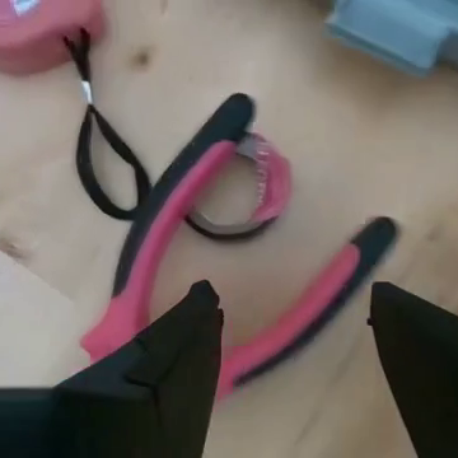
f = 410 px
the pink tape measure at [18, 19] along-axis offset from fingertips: 0.068 m.
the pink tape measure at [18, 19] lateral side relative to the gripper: Left.
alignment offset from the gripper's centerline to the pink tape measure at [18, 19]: 0.097 m left, 0.078 m up.
